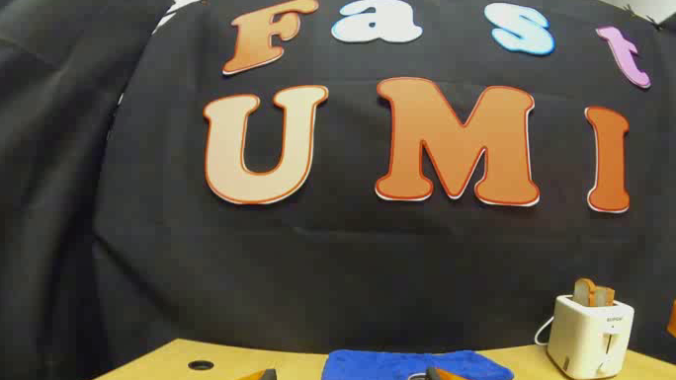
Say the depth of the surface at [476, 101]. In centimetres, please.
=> approximately 66.3 centimetres
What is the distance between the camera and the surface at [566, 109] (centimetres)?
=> approximately 64.1 centimetres
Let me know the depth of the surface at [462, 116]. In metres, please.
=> approximately 0.657 metres
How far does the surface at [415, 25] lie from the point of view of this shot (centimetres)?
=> approximately 74.9 centimetres
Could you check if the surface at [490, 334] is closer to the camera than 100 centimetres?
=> yes
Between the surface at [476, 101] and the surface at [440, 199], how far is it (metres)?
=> approximately 0.290 metres
